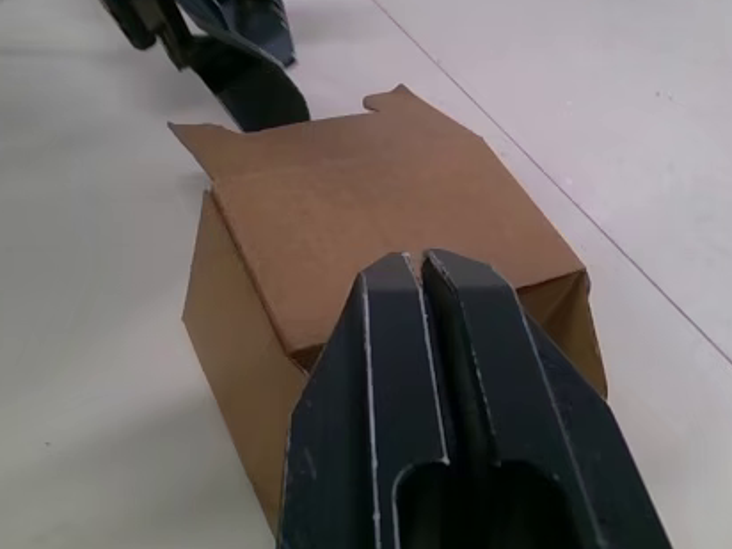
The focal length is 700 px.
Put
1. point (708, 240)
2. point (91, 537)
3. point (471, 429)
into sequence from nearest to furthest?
point (471, 429) < point (91, 537) < point (708, 240)

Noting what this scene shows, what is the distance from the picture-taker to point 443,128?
24.9 cm

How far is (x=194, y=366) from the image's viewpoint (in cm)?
25.0

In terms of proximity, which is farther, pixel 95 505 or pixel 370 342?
pixel 95 505

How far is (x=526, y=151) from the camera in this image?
38.9 centimetres

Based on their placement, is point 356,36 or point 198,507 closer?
point 198,507

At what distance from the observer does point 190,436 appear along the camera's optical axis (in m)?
0.233

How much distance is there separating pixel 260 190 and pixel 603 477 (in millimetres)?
159

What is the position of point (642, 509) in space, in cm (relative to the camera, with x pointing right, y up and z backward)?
(2.4, -2.0, -6.2)

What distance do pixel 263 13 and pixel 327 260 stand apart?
3.85 inches

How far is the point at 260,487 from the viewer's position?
0.220 m

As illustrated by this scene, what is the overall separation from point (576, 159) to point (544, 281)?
0.209m

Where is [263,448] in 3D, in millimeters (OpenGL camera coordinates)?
(-31, -52, -209)

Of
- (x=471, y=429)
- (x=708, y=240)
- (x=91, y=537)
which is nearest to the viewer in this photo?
(x=471, y=429)

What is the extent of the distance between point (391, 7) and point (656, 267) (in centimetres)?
23.6

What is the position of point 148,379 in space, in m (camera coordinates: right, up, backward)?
(-0.076, -0.037, -0.242)

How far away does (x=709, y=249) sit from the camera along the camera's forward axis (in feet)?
1.242

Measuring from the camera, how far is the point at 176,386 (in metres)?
0.244

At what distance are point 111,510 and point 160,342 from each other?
62 mm

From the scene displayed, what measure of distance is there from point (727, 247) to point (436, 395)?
370 millimetres

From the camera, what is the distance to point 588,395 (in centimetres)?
6.9

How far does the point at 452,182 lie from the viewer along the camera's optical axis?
231 millimetres

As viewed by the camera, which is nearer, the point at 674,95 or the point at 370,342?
the point at 370,342
